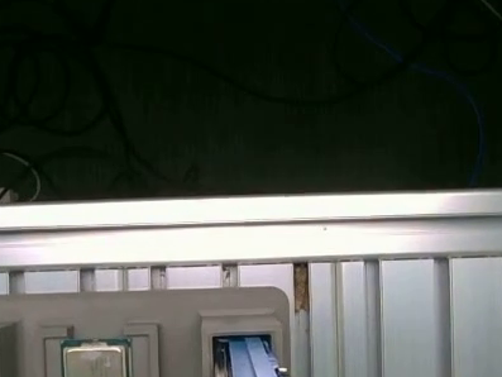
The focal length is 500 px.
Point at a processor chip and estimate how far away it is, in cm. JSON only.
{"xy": [95, 364], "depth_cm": 25.9}
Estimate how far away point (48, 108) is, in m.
1.115
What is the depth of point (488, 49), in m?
1.135
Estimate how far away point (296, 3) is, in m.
1.120
